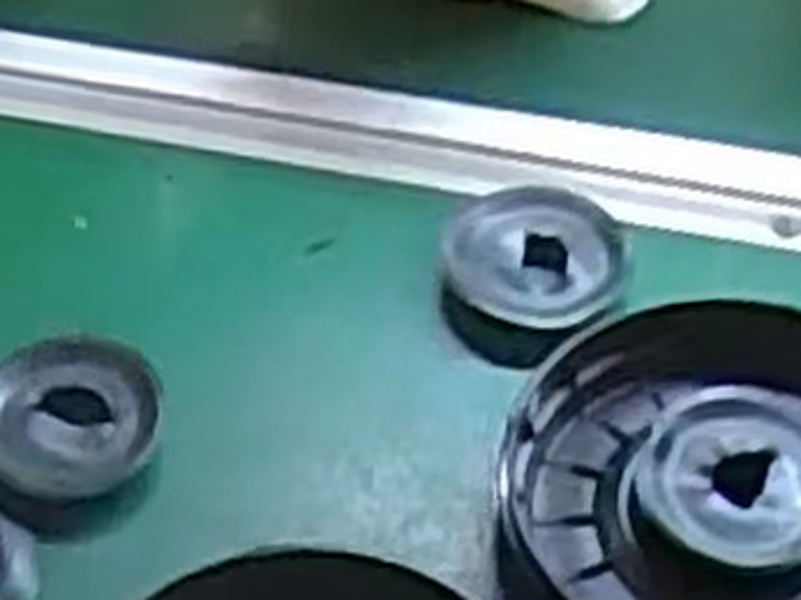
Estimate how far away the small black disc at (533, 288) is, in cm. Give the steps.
Opposite edges: (438, 274), (627, 274)
Physical span ≈ 6.2 cm
Apparent span = 627 − 438 = 189 px
Focal length ≈ 1840 px
Distance = focal length × physical span ÷ apparent span = 1840 × 6.2 ÷ 189 = 60.4 cm
